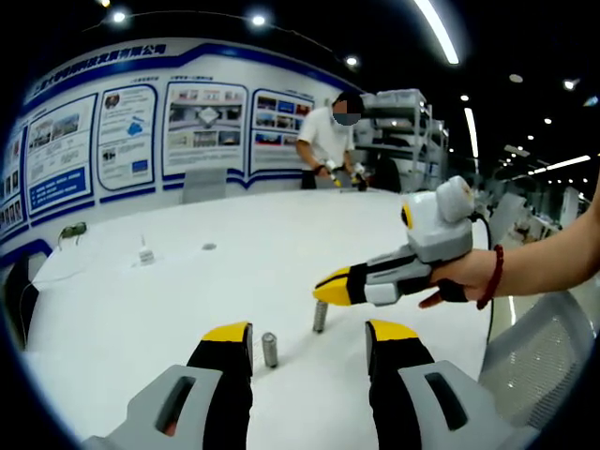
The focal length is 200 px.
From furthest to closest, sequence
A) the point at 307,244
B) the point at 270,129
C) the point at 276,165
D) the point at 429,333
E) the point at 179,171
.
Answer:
the point at 276,165
the point at 270,129
the point at 179,171
the point at 307,244
the point at 429,333

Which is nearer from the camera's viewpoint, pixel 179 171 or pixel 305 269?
pixel 305 269

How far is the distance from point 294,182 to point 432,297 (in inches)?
106.53

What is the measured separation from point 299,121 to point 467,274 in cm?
279.4

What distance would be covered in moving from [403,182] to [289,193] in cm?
165.1

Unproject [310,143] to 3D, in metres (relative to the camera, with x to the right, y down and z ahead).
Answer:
(0.043, -0.661, 1.431)

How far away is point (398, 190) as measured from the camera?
215.1 centimetres

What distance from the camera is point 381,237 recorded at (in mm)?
607

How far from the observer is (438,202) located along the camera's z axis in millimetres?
148

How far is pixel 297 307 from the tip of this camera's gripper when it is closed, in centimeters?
19.7

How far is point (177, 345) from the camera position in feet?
0.631

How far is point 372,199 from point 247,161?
5.285 feet

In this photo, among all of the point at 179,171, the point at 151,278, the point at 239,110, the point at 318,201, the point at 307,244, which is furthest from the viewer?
the point at 239,110

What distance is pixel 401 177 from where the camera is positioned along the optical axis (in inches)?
86.59

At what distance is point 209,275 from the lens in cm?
36.0

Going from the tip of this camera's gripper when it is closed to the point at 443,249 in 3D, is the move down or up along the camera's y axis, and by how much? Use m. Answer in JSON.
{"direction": "up", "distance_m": 0.040}

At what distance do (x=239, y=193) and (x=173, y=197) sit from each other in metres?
0.805

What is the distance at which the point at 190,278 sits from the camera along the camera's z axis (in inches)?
13.34

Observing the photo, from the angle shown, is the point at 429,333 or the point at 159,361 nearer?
the point at 159,361

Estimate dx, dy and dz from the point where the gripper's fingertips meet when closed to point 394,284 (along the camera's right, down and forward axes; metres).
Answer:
(0.078, -0.008, 0.049)

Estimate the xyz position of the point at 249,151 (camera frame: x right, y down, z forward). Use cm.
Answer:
(-66.0, -93.3, 217.7)

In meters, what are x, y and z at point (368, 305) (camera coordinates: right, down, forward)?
(0.108, 0.127, 0.307)

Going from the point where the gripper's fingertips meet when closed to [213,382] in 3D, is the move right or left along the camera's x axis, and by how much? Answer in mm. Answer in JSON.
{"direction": "left", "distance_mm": 38}

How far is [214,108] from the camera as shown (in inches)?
66.70

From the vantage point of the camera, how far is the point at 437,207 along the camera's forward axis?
15.2 centimetres

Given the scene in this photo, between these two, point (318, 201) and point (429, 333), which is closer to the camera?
point (429, 333)

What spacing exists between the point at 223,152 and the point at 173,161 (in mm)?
578
